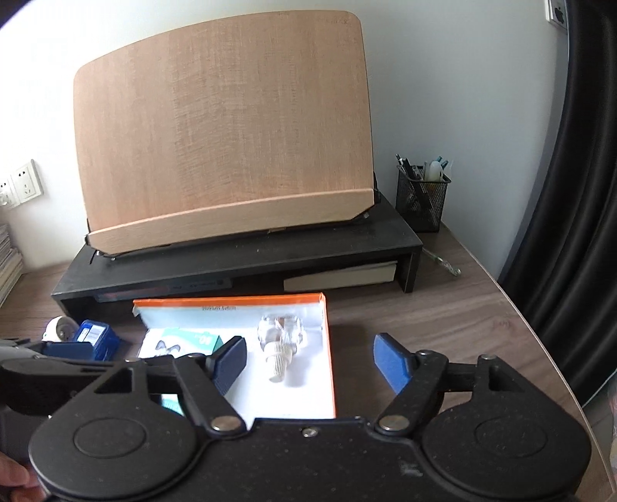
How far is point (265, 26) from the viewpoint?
247 mm

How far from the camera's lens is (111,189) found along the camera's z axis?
0.30m

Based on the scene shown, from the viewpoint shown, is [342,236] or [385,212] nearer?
[342,236]

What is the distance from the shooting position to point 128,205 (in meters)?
0.31

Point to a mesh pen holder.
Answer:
(422, 200)

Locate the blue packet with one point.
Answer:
[95,340]

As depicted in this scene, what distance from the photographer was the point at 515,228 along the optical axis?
2.040 feet

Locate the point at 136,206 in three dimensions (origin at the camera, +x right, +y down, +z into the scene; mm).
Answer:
(-224, -83, 315)

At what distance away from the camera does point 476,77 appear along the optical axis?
1.243 ft

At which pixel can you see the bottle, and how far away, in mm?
[282,340], 283 mm

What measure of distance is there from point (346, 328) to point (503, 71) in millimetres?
572

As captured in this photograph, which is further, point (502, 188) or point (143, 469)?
point (502, 188)

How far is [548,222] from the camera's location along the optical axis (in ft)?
1.65

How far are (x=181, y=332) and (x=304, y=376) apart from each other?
0.14 metres

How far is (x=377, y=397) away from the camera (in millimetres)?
255

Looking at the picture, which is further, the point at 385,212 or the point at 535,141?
the point at 535,141

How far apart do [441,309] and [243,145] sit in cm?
31.5

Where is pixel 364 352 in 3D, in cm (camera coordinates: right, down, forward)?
(5.8, 8.9, 29.9)

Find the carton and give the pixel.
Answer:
(181, 342)

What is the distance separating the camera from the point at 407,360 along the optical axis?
0.10 meters

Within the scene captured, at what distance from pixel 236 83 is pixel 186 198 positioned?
15.2cm
